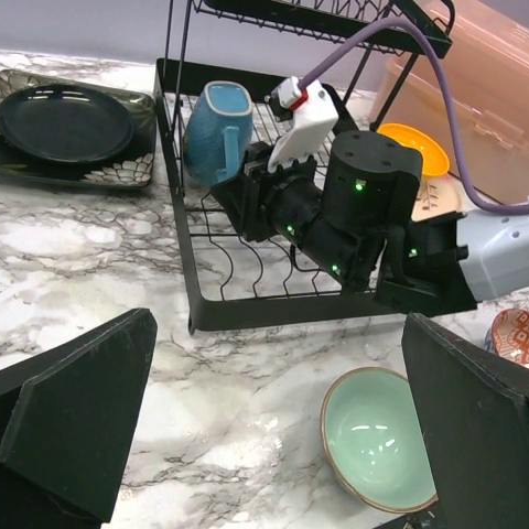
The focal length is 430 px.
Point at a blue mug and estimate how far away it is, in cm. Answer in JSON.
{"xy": [218, 131], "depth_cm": 46.1}
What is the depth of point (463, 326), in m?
0.556
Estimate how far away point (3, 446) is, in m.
0.073
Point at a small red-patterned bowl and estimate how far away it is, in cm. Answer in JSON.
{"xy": [520, 335], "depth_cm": 53.9}
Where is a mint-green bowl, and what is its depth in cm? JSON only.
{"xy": [370, 432], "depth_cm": 40.9}
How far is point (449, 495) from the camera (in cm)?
10.4
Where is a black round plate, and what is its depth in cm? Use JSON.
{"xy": [62, 123], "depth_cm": 52.2}
